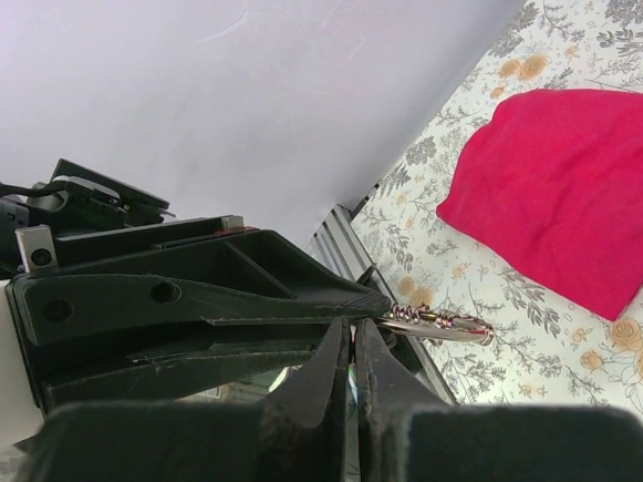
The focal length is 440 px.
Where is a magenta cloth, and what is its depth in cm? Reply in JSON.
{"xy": [581, 185], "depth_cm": 45.5}
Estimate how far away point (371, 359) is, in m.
0.10
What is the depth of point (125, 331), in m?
0.16
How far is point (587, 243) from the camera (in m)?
0.43
